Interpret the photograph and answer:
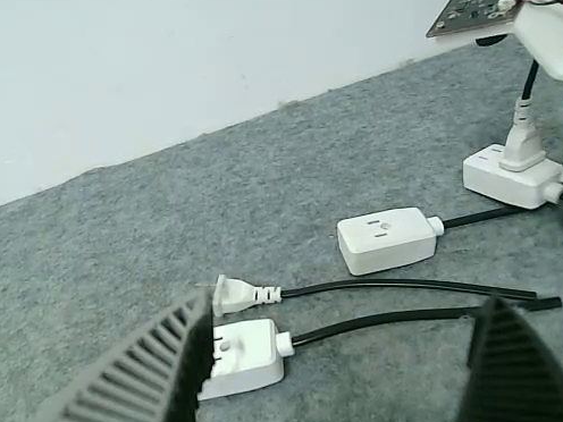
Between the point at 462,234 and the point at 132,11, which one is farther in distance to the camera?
the point at 132,11

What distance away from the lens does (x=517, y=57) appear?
43.4cm

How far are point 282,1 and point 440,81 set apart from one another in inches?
5.84

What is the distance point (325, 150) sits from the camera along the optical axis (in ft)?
1.309

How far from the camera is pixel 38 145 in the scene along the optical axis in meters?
0.446

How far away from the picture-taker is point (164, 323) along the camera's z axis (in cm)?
10.4

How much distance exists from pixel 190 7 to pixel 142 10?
3.8 centimetres

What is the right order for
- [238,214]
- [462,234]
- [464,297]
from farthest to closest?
[238,214], [462,234], [464,297]

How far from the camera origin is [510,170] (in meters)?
0.301

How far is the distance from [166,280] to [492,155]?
217 millimetres

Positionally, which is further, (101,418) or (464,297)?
(464,297)

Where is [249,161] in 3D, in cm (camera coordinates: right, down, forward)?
(-2.6, -4.0, 41.3)

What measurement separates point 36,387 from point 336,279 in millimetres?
179

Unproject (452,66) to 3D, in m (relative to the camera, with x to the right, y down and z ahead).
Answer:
(0.148, -0.126, 0.450)

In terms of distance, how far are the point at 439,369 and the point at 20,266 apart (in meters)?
0.304

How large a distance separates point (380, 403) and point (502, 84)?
0.288 m

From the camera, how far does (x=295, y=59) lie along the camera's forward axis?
45.4 centimetres

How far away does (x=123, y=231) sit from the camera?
38.1 cm

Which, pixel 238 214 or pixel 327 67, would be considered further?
pixel 327 67

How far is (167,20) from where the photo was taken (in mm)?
416

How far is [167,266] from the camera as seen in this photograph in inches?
13.30

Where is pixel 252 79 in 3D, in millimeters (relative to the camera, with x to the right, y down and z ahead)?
(-26, -117, 456)

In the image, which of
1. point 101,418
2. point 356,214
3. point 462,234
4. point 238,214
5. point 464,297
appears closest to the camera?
point 101,418
